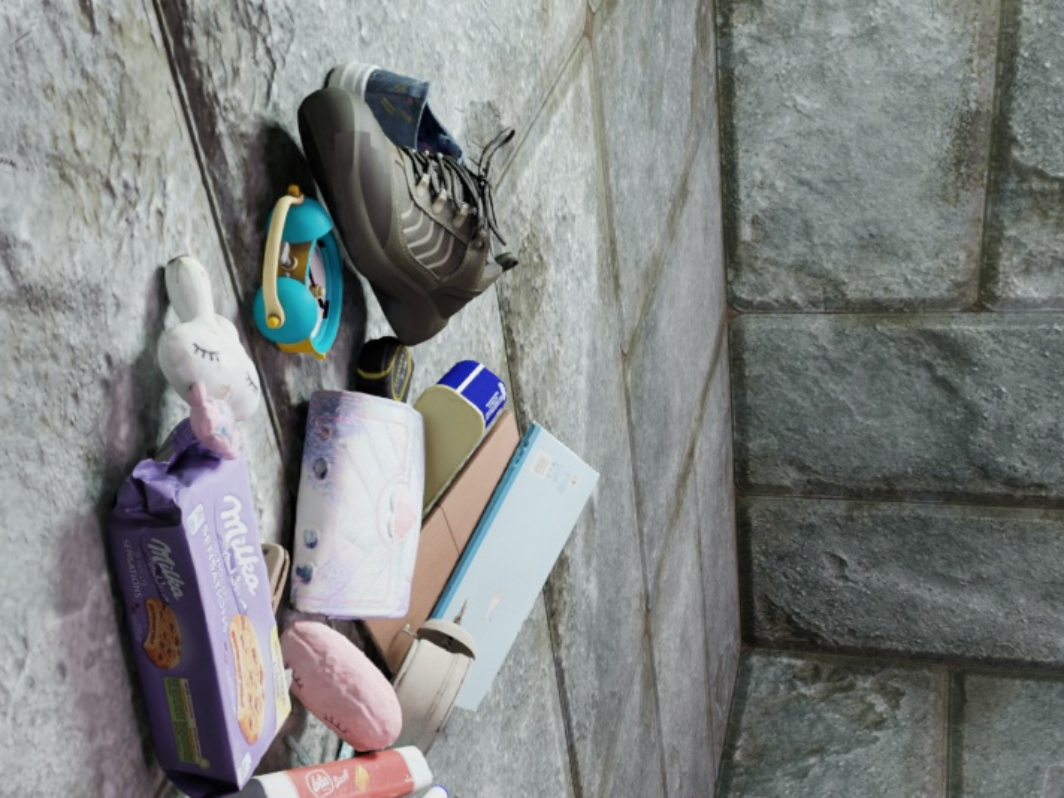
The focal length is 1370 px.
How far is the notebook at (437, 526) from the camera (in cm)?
113.7
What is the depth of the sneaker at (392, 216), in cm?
95.5
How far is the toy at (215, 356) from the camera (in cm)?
77.3
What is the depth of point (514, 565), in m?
1.212
